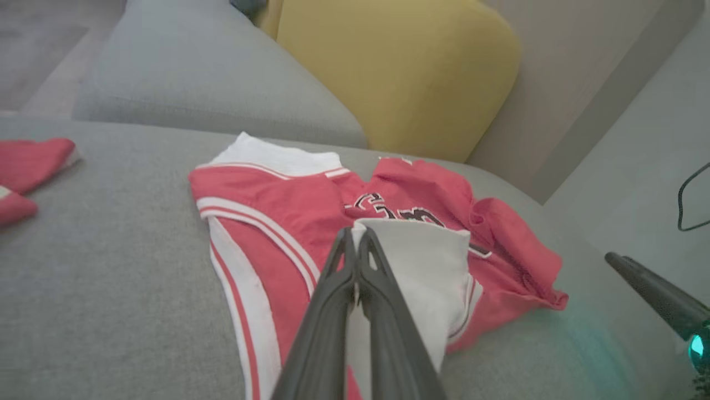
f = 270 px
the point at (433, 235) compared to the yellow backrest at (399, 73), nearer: the point at (433, 235)
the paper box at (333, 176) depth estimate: not visible
